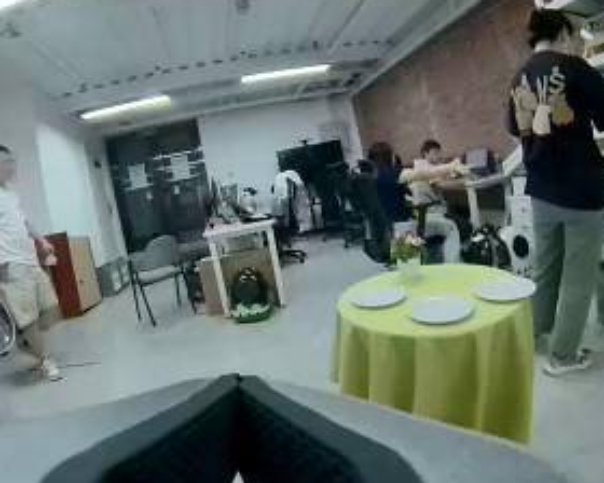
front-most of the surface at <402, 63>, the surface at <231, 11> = The surface at <231, 11>.
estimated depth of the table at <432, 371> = 0.67 m.
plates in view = Yes.
